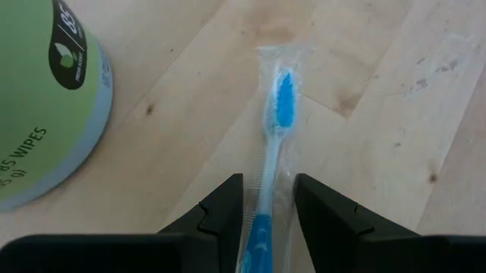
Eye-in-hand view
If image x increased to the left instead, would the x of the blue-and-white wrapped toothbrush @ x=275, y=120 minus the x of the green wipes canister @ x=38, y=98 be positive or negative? negative
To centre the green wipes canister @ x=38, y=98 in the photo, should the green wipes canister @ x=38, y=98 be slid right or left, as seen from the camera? right
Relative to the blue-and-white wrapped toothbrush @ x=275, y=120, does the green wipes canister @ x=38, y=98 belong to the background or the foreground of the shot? the foreground
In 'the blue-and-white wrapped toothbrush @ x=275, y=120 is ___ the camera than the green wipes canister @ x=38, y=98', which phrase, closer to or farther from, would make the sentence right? farther from
